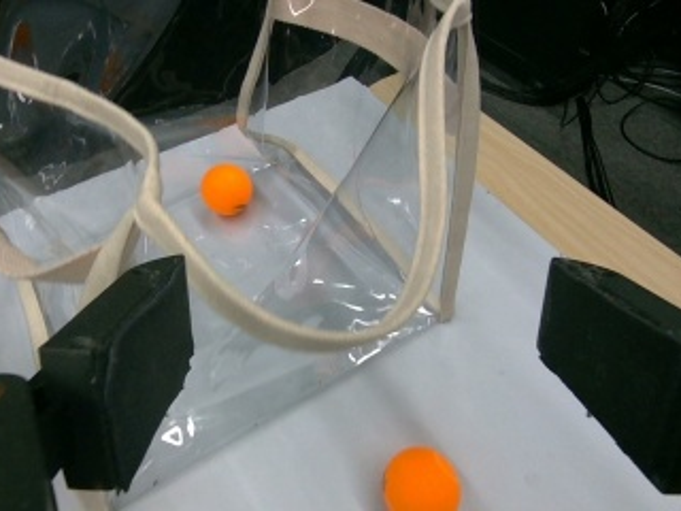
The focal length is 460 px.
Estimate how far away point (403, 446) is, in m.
0.273
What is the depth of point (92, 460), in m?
0.066
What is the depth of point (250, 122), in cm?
37.2
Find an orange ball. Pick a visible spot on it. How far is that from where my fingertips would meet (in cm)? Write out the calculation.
Where the fingertips would meet: pixel (361, 282), depth ≈ 11.2 cm
Orange ball: pixel (420, 488), depth ≈ 22.8 cm
Ahead = object depth - fingertip depth = 22.8 - 11.2 = 11.6 cm
Right of the fingertips ≈ 3.8 cm
Down from the fingertips ≈ 10.9 cm
Distance = √(ahead² + right² + down²) = √(11.6² + 3.8² + 10.9²) = 16.4 cm
